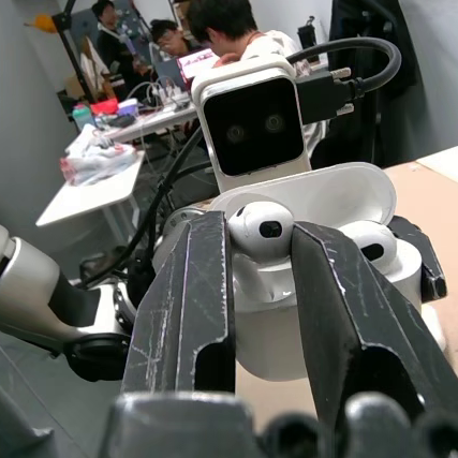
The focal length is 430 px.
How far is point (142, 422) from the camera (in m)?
0.04
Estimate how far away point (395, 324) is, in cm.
6.3
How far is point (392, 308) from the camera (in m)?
0.07
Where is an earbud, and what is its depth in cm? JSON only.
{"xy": [260, 226], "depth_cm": 9.9}
